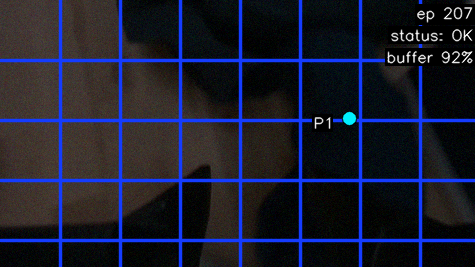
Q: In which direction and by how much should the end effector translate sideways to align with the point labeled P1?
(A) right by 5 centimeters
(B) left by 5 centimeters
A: (A)
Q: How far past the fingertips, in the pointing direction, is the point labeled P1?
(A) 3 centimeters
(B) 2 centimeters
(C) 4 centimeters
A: (C)
